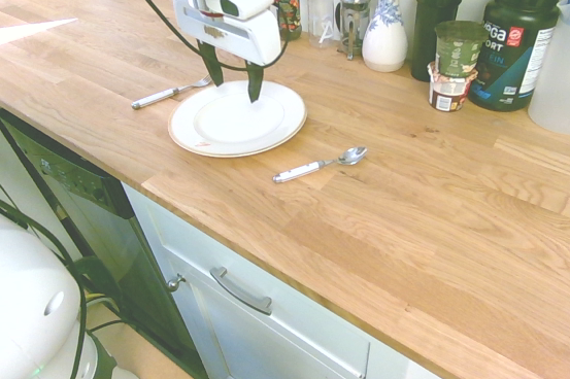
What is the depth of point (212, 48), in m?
0.697
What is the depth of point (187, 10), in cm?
64.9
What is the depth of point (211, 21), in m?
0.627
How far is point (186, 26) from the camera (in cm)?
67.2
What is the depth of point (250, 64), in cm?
64.0
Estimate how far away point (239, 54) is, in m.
0.630
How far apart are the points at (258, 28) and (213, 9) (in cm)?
6.7
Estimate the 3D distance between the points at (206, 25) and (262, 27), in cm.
11.5
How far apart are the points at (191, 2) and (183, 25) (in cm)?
10.1
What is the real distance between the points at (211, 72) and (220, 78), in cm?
2.1
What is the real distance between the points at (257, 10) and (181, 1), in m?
0.155
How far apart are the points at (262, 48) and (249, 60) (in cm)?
5.4
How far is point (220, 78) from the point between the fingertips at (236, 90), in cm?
4.0
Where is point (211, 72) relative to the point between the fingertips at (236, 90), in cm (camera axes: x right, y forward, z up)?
-4.2, -0.7, 3.0
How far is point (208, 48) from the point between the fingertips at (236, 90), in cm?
8.5
